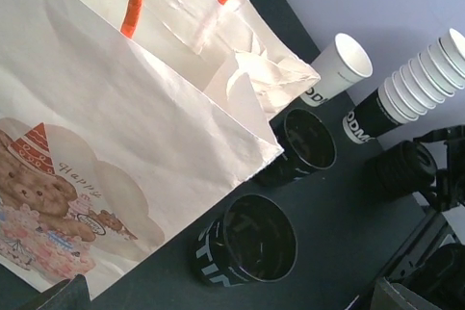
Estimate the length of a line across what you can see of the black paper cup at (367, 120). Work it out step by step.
True span: about 8.7 cm
Opposite edges: (346, 134), (386, 109)
Span in the image = sqrt((386 - 346)^2 + (134 - 109)^2) = 47 px
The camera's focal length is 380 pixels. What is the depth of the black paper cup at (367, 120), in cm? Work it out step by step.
Distance from the camera = focal length * true span / span in the image = 380 * 8.7 / 47 = 70.3 cm
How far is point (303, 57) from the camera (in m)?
0.753
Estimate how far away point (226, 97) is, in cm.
17.2
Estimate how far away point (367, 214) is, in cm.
63.9
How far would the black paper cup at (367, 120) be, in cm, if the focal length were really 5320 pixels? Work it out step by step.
Distance from the camera = focal length * true span / span in the image = 5320 * 8.7 / 47 = 984.8 cm
